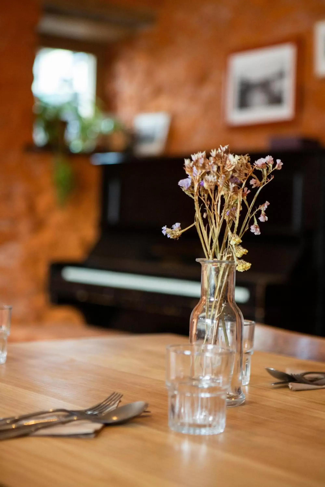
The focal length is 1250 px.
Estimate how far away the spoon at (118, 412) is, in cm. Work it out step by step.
Opposite edges: (97, 422), (146, 403)
Real size across the view ≈ 5.7 cm
Size in pixels = sqrt((146 - 97)^2 + (422 - 403)^2) = 53 px
Depth = focal length * real size / size in pixels = 1250 * 5.7 / 53 = 134.4 cm
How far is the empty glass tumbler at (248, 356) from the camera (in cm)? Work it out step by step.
Opposite edges: (249, 320), (245, 386)
Real size across the view ≈ 8.1 cm
Size in pixels = sqrt((249 - 245)^2 + (386 - 320)^2) = 66 px
Depth = focal length * real size / size in pixels = 1250 * 8.1 / 66 = 153.4 cm
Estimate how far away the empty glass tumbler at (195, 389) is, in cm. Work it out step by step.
Opposite edges: (199, 344), (199, 434)
Real size across the view ≈ 9.4 cm
Size in pixels = 434 - 344 = 90 px
Depth = focal length * real size / size in pixels = 1250 * 9.4 / 90 = 130.6 cm
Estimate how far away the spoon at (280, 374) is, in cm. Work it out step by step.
Opposite edges: (265, 369), (296, 379)
Real size across the view ≈ 4.0 cm
Size in pixels = sqrt((296 - 265)^2 + (379 - 369)^2) = 33 px
Depth = focal length * real size / size in pixels = 1250 * 4.0 / 33 = 151.5 cm
